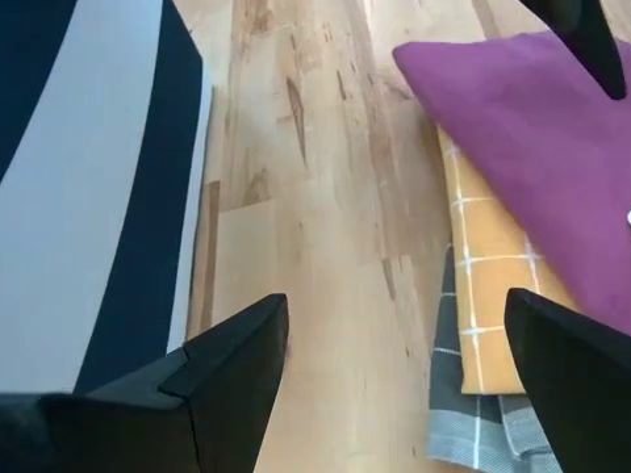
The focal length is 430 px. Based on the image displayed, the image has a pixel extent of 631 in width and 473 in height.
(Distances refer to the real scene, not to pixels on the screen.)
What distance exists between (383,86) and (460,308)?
210 mm

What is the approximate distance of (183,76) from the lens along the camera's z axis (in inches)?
13.07

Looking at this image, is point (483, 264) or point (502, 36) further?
point (502, 36)

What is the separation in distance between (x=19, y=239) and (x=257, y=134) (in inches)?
8.21

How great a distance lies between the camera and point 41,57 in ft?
0.65

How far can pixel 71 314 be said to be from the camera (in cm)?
19.4

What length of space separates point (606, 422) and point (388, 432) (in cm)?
16.6

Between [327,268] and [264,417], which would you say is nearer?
[264,417]

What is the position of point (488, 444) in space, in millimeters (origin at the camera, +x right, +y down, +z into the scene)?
(77, 93, 180)

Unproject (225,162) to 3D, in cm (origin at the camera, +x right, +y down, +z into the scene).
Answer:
(-7.1, -5.9, 35.0)

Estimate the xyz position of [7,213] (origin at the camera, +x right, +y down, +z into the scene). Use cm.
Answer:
(-11.6, -0.9, 17.2)

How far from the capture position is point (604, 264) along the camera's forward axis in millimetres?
176

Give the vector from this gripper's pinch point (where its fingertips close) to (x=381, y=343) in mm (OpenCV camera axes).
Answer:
(16, 41, 130)

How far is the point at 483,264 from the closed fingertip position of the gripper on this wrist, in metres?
0.11

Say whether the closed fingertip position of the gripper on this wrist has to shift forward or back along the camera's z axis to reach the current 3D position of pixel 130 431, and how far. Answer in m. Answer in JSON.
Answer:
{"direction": "back", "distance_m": 0.060}

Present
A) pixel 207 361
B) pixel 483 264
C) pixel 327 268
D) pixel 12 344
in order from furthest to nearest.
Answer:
pixel 327 268 > pixel 483 264 > pixel 12 344 > pixel 207 361

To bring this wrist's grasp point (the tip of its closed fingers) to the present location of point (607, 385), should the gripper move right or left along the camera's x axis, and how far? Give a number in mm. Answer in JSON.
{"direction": "right", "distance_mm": 26}

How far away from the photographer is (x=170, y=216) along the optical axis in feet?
0.94

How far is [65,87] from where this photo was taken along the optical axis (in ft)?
0.68

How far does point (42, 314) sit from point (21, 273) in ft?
0.06

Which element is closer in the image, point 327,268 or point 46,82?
point 46,82

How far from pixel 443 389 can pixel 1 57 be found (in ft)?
0.77

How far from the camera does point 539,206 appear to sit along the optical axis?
19.8 cm

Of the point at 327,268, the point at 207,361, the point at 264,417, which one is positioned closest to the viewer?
the point at 207,361

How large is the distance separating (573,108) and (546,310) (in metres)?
0.19

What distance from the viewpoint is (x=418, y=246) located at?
0.857 feet

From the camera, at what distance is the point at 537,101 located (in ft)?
0.76
